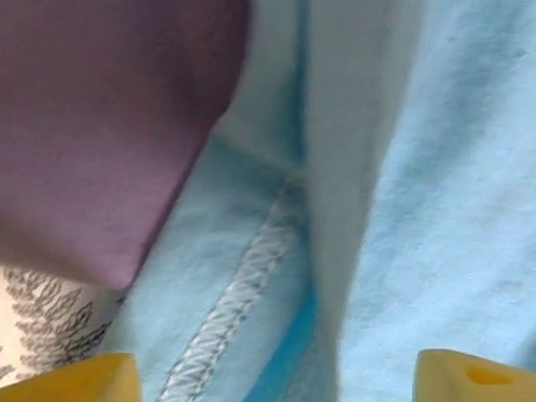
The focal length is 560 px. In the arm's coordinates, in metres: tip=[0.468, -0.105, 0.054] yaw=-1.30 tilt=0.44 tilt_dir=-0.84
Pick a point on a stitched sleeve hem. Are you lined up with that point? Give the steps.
Stitched sleeve hem: pixel (234, 313)
Going straight down, the gripper lands at: (219, 294)
Gap right in the image ~ 0.003 m
Gap up in the image ~ -0.005 m
Image right, in the arm's axes = (cos(yaw), sin(yaw)) = (cos(-1.30), sin(-1.30)) = (0.267, -0.964)
Image up, in the arm's axes = (-sin(yaw), cos(yaw)) = (0.964, 0.267)
Move = gap right * image right + gap up * image up = 0.003 * (0.267, -0.964) + (-0.005) * (0.964, 0.267) = (-0.004, -0.004) m
Goal = tip + move = (0.468, -0.105) + (-0.004, -0.004) = (0.464, -0.109) m
Length of the move = sqrt((-0.004)**2 + (-0.004)**2) = 0.006 m
Lined up (within 0.02 m)? 0.006 < 0.02, so yes
